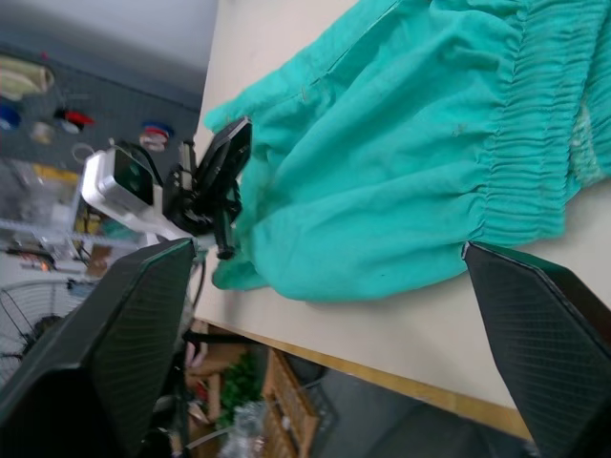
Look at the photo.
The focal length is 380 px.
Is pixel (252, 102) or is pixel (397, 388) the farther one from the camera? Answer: pixel (252, 102)
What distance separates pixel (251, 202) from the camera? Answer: 35.5 centimetres
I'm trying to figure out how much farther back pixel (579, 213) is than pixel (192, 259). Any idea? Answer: 3.2 centimetres
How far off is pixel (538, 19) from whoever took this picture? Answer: 15.0 centimetres
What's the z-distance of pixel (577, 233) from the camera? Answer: 13.5 centimetres
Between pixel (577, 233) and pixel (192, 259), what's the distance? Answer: 13.4 centimetres
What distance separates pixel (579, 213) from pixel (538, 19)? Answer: 8.0 centimetres
